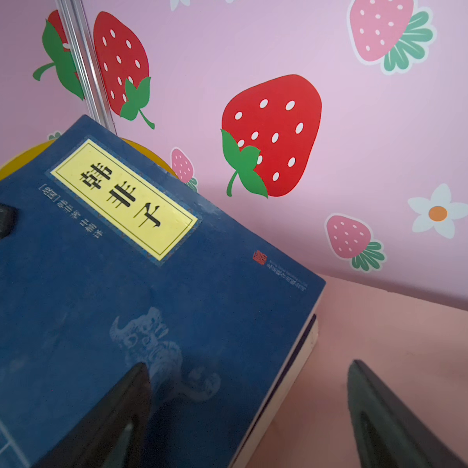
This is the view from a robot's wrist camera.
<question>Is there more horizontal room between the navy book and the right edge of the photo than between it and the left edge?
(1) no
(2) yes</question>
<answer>(2)</answer>
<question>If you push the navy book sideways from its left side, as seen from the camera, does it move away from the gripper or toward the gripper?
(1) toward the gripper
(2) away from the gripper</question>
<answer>(1)</answer>
